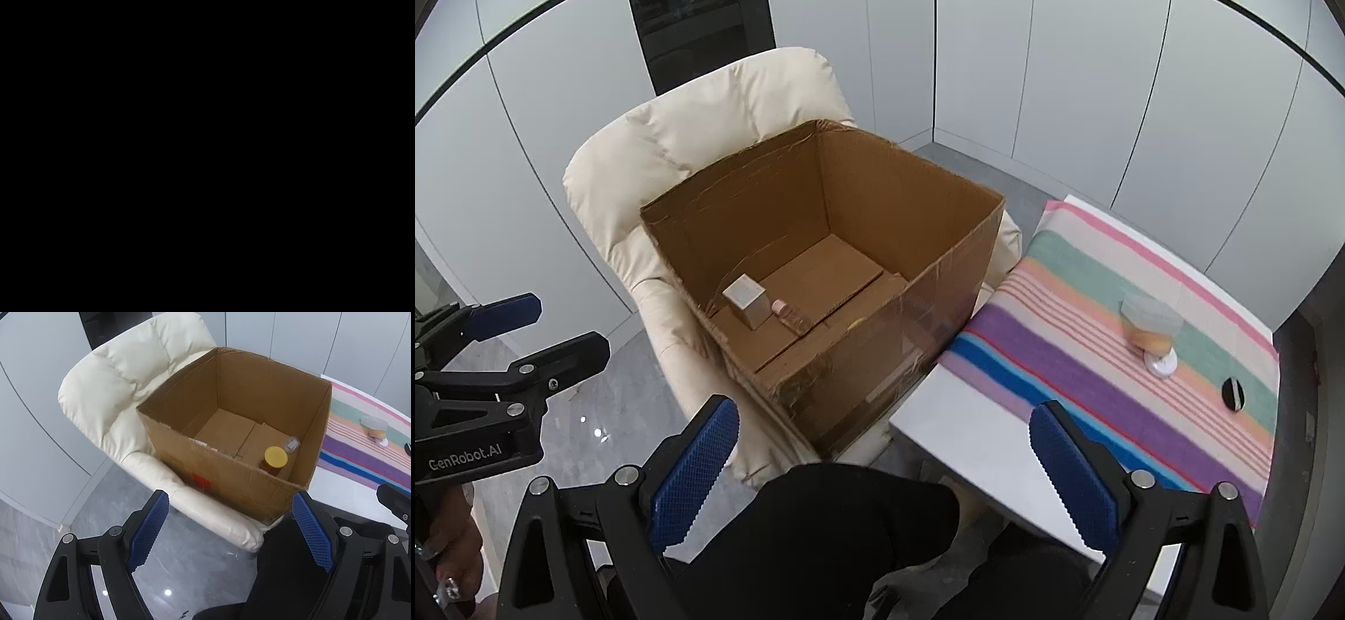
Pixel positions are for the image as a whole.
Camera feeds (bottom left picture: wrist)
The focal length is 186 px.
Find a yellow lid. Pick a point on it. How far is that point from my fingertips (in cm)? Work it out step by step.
Where the fingertips would meet: at (229, 492), depth ≈ 13.1 cm
Yellow lid: at (275, 459), depth ≈ 40.6 cm
Forward = object depth − fingertip depth = 40.6 − 13.1 = 27.5 cm
Right of the fingertips ≈ 10.2 cm
Down from the fingertips ≈ -0.2 cm
Distance = √(forward² + right² + down²) = √(27.5² + 10.2² + (-0.2)²) = 29.3 cm
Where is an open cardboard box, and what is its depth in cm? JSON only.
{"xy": [201, 460], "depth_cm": 28.2}
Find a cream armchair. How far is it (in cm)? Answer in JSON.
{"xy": [117, 382], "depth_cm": 36.7}
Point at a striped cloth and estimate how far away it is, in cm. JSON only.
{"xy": [376, 457], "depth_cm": 43.0}
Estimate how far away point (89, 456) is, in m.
0.747
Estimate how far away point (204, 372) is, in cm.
43.3
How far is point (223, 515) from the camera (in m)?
0.290
